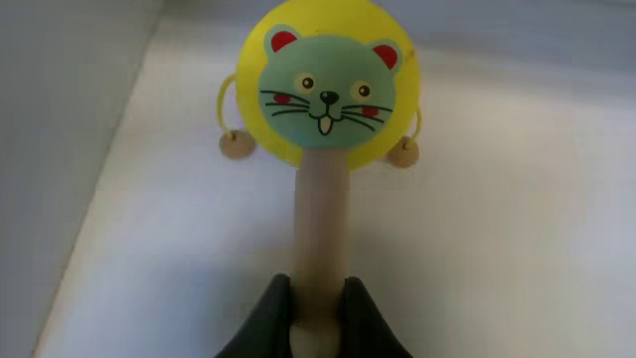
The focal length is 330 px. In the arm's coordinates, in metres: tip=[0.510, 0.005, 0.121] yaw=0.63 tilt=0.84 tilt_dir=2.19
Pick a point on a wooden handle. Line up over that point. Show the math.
Wooden handle: at (320, 224)
Going straight down, the gripper lands at: (317, 281)
Error right in the picture ≈ 0.001 m
Error up in the picture ≈ 0.014 m
Picture right, in the arm's axes = (cos(yaw), sin(yaw)) = (cos(0.63), sin(0.63)) = (0.808, 0.589)
Picture up, in the arm's axes = (-sin(yaw), cos(yaw)) = (-0.589, 0.808)
Move = error right * picture right + error up * picture up = 0.001 * (0.808, 0.589) + 0.014 * (-0.589, 0.808) = (-0.007, 0.012) m
Target = tip + move = (0.510, 0.005) + (-0.007, 0.012) = (0.503, 0.017) m
Distance to move = sqrt((-0.007)^2 + 0.012^2) = 0.014 m
Lined up before moving (within 0.02 m)? 0.014 < 0.02, so yes
